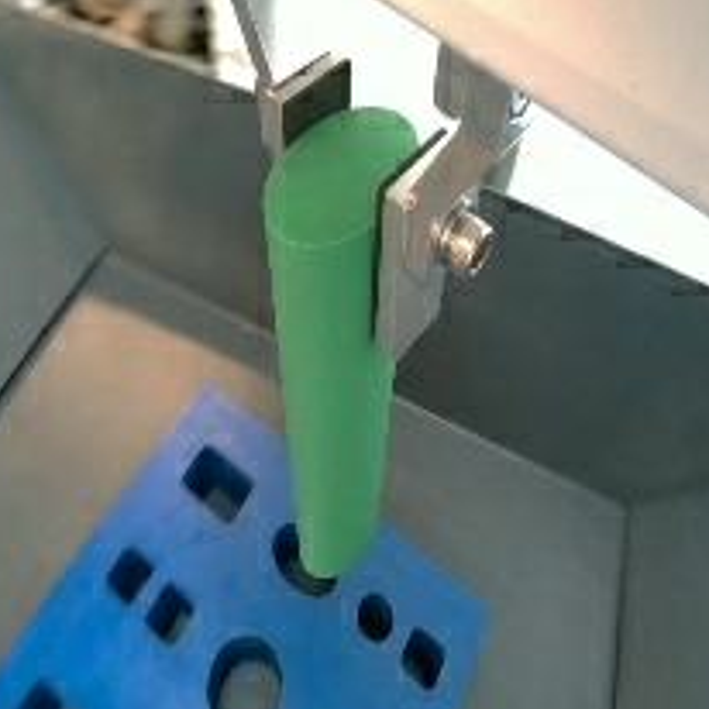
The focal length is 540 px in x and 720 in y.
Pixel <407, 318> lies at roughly 12.8cm from the camera.
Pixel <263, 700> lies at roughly 33.6cm from the camera.
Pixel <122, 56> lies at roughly 38.6cm from the camera.
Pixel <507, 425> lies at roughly 43.7cm from the camera.
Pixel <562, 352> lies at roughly 39.4cm from the camera.
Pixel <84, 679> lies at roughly 29.2cm from the camera.
